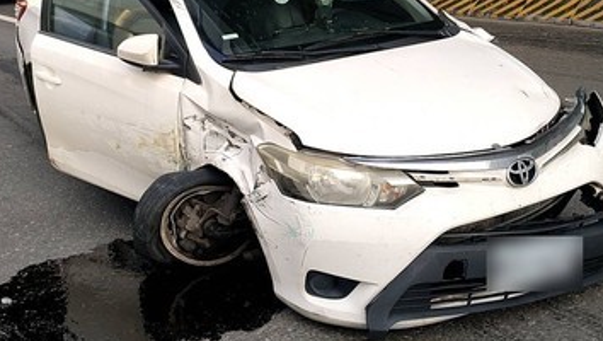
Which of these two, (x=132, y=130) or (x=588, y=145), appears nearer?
(x=588, y=145)

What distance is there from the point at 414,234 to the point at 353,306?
41 cm

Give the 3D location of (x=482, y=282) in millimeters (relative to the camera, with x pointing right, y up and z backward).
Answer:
(721, -444, -3187)

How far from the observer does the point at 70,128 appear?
16.2ft

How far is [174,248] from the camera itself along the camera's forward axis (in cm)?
408

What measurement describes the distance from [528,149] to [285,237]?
106 cm

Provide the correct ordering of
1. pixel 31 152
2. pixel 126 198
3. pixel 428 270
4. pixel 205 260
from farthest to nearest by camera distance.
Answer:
1. pixel 31 152
2. pixel 126 198
3. pixel 205 260
4. pixel 428 270

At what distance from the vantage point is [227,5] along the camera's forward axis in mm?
4295

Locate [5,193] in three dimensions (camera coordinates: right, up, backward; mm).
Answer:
(-2027, -155, -5738)

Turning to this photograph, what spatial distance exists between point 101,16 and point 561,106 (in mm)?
2723

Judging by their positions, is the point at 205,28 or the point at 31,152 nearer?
the point at 205,28

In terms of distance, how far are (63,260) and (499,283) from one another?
2502 millimetres

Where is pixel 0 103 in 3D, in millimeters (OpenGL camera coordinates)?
(-3067, 693, -8506)

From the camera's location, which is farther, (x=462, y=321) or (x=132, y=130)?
(x=132, y=130)

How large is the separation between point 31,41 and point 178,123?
2256 millimetres

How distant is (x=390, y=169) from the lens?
3.14 metres

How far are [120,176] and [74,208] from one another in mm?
822

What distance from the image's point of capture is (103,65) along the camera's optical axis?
458 cm

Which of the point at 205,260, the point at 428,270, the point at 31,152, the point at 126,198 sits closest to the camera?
the point at 428,270

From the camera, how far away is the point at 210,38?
409 cm

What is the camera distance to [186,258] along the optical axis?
13.5 feet

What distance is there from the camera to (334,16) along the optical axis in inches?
176

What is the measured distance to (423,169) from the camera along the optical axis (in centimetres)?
314
